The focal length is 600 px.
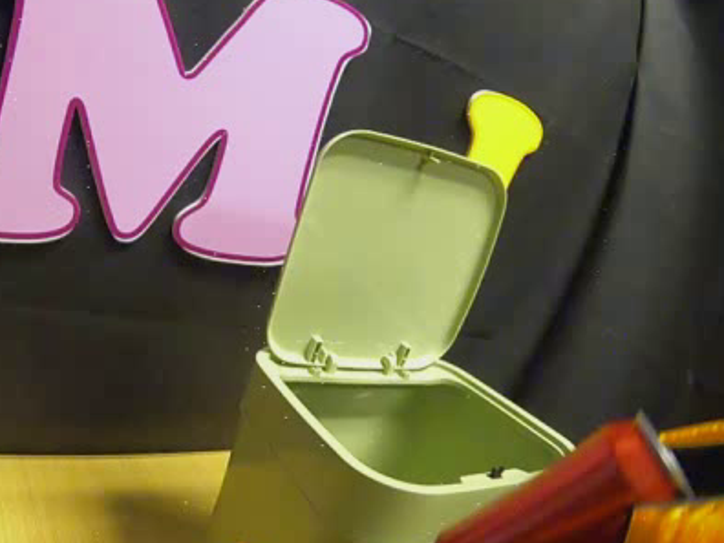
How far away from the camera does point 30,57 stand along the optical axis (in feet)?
1.150

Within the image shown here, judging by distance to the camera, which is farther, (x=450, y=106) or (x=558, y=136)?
(x=558, y=136)

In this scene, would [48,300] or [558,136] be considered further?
[558,136]

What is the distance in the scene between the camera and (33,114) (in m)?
0.369

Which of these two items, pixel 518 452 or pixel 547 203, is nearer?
pixel 518 452

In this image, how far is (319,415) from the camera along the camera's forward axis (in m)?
0.476

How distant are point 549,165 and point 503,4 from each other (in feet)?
0.863

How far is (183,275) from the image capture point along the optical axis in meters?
0.520

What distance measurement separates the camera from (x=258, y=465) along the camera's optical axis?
1.207 feet

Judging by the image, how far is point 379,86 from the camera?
57.1 centimetres

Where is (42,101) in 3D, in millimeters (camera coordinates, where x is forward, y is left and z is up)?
(370, 223, 149)

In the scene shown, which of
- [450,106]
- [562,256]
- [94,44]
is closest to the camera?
[94,44]

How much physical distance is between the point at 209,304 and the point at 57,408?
0.195 m

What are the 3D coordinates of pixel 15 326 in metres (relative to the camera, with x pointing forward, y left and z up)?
(0.438, 0.295, -0.054)

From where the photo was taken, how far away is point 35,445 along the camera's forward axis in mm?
509

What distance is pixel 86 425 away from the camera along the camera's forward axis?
0.534 m

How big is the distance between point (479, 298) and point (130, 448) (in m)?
0.510

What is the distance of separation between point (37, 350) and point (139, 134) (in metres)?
0.242

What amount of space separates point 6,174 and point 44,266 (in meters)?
0.099

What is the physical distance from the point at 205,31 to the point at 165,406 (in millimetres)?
427

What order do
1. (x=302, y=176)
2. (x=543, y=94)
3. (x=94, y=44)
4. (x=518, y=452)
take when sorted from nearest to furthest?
(x=94, y=44), (x=518, y=452), (x=302, y=176), (x=543, y=94)

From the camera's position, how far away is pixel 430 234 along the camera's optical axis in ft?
1.567

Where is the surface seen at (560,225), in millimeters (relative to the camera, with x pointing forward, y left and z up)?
(890, -322, 79)
